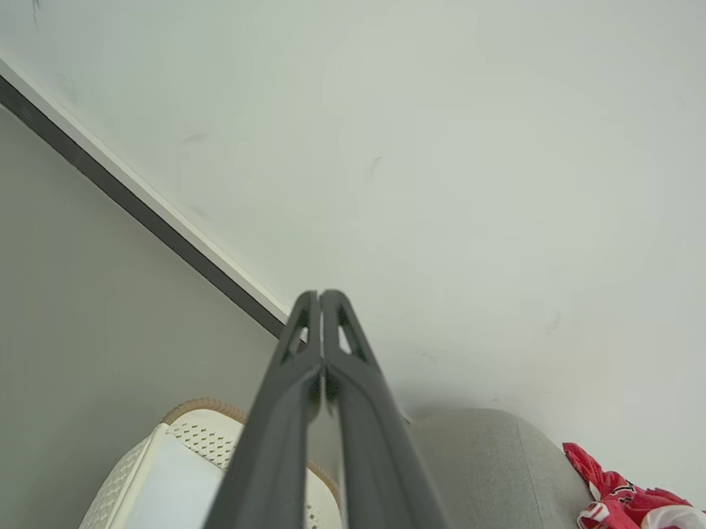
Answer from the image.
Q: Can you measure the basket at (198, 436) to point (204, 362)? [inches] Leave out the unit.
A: 7.2
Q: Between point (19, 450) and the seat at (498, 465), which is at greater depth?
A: seat at (498, 465)
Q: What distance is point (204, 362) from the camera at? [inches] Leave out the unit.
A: 24.8
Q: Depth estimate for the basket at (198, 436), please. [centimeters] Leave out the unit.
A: 46.3
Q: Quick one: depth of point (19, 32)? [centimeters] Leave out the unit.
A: 50.2
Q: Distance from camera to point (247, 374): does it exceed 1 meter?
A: No.
